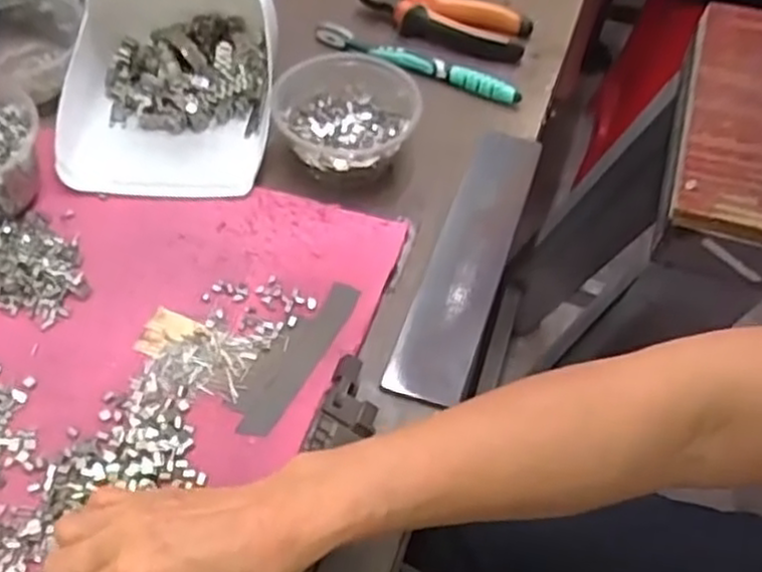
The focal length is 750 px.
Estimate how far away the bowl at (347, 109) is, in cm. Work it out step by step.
Edge pixels: (272, 111), (422, 111)
Actual size across the view ≈ 11.2 cm
Size in the image = 422 − 272 = 150 px
Depth = focal length × actual size ÷ size in the image = 750 × 11.2 ÷ 150 = 56.0 cm
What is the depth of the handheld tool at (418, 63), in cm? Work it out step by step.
Edge pixels: (315, 28), (521, 98)
Actual size across the view ≈ 18.2 cm
Size in the image = √((521 − 315)² + (98 − 28)²) = 218 px
Depth = focal length × actual size ÷ size in the image = 750 × 18.2 ÷ 218 = 62.6 cm
